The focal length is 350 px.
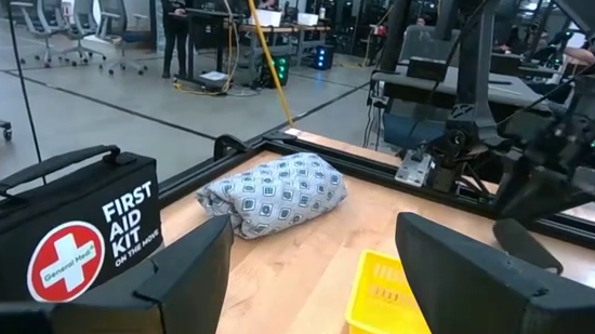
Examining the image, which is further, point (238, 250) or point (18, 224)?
point (238, 250)

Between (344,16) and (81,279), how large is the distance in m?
5.617

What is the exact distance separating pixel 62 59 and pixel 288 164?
5.363 m

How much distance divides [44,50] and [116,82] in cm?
136.7

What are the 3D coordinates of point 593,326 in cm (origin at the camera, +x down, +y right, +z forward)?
(2.2, 4.0, 4.9)

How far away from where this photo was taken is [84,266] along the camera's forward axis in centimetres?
28.7

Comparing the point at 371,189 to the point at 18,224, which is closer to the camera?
the point at 18,224

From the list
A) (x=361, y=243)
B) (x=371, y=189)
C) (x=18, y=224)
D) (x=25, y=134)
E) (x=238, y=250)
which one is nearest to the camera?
(x=18, y=224)

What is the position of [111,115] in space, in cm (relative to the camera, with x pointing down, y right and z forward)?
(-48.3, -172.7, 317.1)

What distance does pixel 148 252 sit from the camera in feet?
1.196

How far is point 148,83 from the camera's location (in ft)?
14.113

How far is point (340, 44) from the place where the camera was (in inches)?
215.99

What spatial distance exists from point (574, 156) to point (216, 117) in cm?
328.7

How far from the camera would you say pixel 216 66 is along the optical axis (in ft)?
15.396

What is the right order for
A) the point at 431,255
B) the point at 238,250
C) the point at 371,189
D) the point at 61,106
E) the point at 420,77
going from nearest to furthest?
the point at 431,255 → the point at 238,250 → the point at 371,189 → the point at 420,77 → the point at 61,106

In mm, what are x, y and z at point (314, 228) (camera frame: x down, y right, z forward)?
(91, 24, 522)

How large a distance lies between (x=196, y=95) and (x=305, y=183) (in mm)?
3857

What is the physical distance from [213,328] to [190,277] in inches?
0.96

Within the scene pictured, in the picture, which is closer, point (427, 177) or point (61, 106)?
point (427, 177)

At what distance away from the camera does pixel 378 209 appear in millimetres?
601

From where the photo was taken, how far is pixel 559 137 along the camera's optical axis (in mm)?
464

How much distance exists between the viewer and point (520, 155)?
517mm

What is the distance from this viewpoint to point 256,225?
453 millimetres
